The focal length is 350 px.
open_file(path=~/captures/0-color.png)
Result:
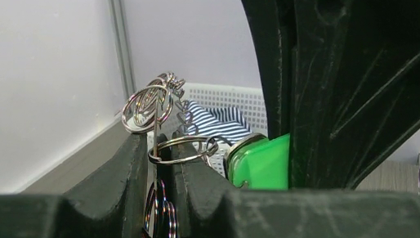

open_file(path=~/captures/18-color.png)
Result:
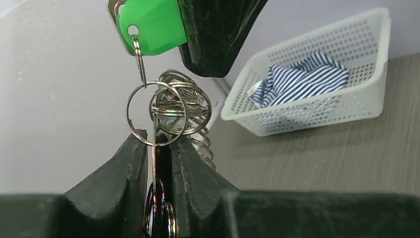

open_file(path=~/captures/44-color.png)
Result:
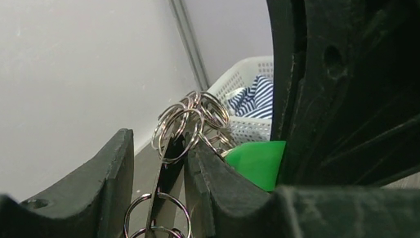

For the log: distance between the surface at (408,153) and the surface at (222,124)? 77 millimeters
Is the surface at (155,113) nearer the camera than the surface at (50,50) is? no
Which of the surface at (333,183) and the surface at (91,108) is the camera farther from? the surface at (91,108)
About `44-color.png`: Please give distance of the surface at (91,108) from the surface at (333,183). 724 millimeters
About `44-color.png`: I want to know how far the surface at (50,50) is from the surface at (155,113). 337 millimeters
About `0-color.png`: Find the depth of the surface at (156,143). 126 millimeters
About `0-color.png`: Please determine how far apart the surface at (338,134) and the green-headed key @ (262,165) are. 28 millimeters
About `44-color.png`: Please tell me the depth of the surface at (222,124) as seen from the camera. 177 millimeters
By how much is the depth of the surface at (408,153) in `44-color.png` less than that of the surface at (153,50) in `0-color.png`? 813 millimeters
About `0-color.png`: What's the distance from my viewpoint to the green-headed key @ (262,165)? 120 millimeters
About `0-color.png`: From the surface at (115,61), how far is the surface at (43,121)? 283 millimeters
